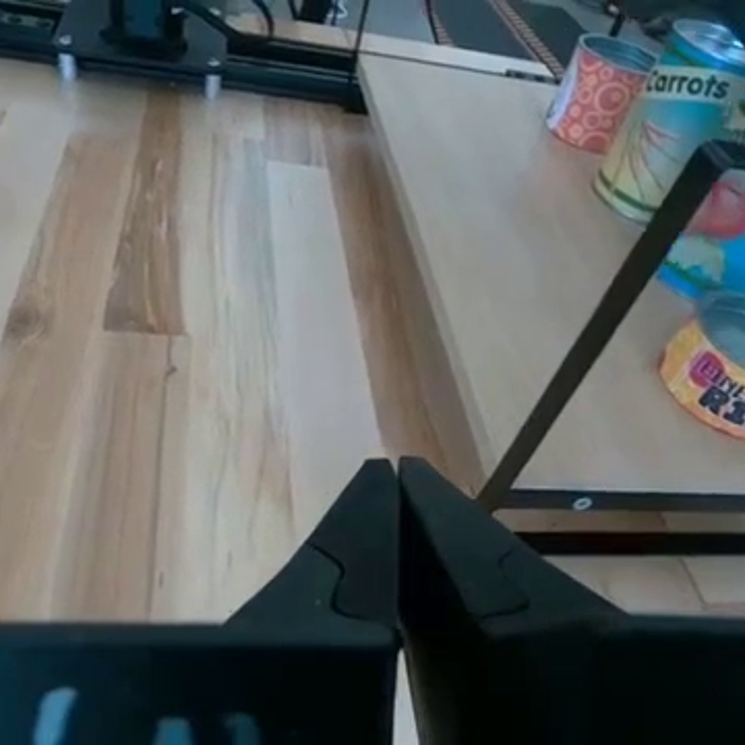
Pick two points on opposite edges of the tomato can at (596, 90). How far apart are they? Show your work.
Physical span ≈ 8.1 cm
Opposite edges: (570, 144), (622, 40)
Apparent span = sqrt((622 - 570)^2 + (144 - 40)^2) = 116 px
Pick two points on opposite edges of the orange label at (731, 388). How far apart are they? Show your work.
Physical span ≈ 2.8 cm
Opposite edges: (710, 423), (744, 368)
Apparent span = sqrt((744 - 710)^2 + (423 - 368)^2) = 65 px
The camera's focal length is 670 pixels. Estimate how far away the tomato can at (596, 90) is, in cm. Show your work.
Distance = focal length * physical span / apparent span = 670 * 8.1 / 116 = 46.8 cm
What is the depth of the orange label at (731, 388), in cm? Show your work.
Distance = focal length * physical span / apparent span = 670 * 2.8 / 65 = 28.9 cm
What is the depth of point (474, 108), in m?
0.489
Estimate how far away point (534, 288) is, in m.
0.342
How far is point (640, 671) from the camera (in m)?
0.034
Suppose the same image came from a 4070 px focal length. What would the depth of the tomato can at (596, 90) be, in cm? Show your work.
Distance = focal length * physical span / apparent span = 4070 * 8.1 / 116 = 284.2 cm
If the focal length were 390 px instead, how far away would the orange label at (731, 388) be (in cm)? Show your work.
Distance = focal length * physical span / apparent span = 390 * 2.8 / 65 = 16.8 cm
